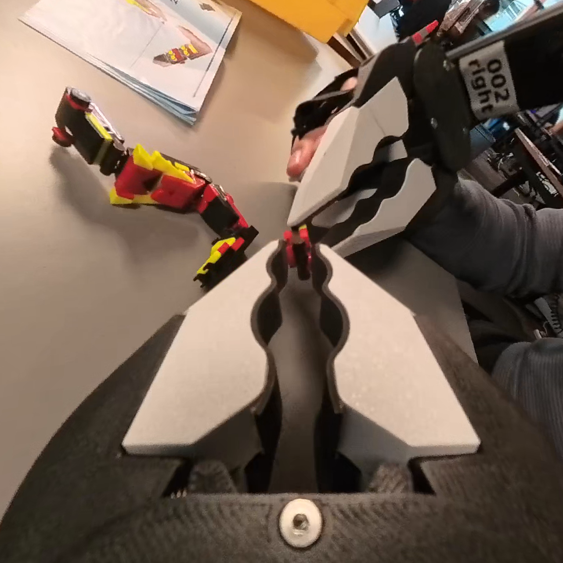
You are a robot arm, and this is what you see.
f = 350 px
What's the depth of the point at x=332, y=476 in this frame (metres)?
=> 0.162 metres.
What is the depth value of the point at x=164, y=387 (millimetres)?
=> 77 millimetres.
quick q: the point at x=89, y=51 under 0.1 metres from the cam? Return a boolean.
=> False
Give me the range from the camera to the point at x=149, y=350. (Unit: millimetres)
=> 86 millimetres.
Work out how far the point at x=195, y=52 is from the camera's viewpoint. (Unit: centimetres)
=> 28.3 centimetres.
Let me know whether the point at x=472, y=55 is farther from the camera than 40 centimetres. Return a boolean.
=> False
